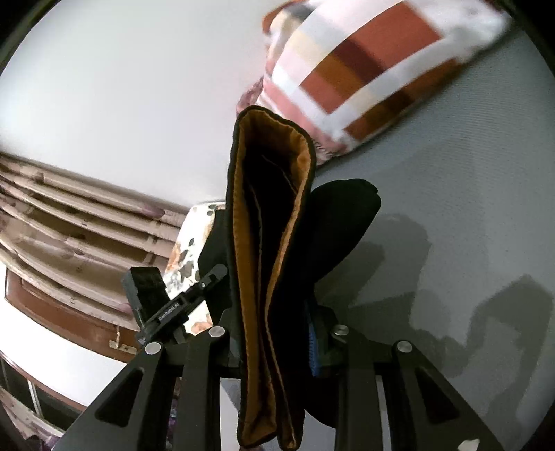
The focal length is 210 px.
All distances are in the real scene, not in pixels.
Question: If I drew a straight line from point (125, 163) to point (217, 73), how long would it be? A rough figure will do. Use a full sentence.
Answer: Point (125, 163) and point (217, 73) are 60 cm apart.

Question: If I drew a straight line from point (423, 179) to point (348, 138), how long would it be? A rough figure will do. Use a full sentence.
Answer: Point (423, 179) and point (348, 138) are 11 cm apart.

Question: If I drew a straight line from point (240, 347) to point (431, 233), how long would it be? A rough figure will do. Use a full sentence.
Answer: Point (240, 347) and point (431, 233) are 16 cm apart.

Question: What depth would a depth sensor at the camera report for point (431, 233)? A rough figure will do. Use a full sentence.
Answer: Measured from the camera, point (431, 233) is 14 cm away.

Question: What's the distance to point (125, 163) from the camera position? A rough figure will do. Use a full sentence.
Answer: The distance from the camera to point (125, 163) is 67 cm.

Question: I'd like the distance from the camera to point (335, 277). A rough figure will do. Use a full sentence.
Answer: Point (335, 277) is at a depth of 24 cm.

Question: Report the depth value at point (217, 73). A rough figure will do. Use a full sentence.
Answer: Seen from the camera, point (217, 73) lies at a depth of 34 cm.

Question: Looking at this photo, would you say point (240, 347) is nearer to the camera than point (348, 138)?
Answer: yes

